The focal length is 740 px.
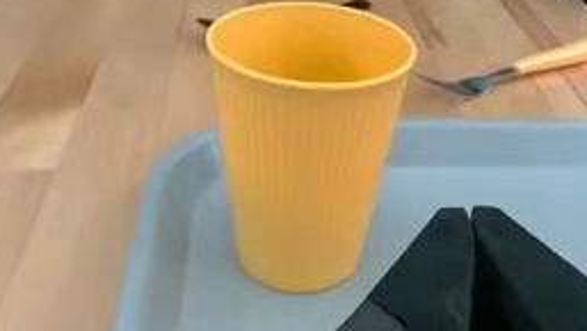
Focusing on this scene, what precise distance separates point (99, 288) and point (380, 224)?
13.3 centimetres

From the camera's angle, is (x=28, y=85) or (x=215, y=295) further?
(x=28, y=85)

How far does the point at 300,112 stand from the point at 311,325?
0.096 m

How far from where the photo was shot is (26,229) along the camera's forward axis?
14.18 inches

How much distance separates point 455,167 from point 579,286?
0.346m

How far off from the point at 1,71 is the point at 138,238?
0.232 m

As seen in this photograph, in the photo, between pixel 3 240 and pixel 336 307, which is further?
pixel 3 240

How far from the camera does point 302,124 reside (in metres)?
0.272

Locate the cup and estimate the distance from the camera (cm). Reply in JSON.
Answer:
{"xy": [311, 138], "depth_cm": 27.5}

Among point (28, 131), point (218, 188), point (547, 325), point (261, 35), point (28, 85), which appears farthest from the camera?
point (28, 85)

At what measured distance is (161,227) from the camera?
33.0 cm

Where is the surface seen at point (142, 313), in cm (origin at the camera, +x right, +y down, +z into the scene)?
(-5.4, 5.4, 28.6)

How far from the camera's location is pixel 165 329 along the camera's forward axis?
0.985 ft

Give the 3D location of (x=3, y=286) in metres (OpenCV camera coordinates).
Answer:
(-0.117, 0.049, 0.328)

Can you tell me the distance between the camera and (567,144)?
0.416 m

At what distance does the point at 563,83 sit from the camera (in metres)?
0.526

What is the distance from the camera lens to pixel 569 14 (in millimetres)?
656

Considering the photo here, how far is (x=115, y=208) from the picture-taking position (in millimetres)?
376
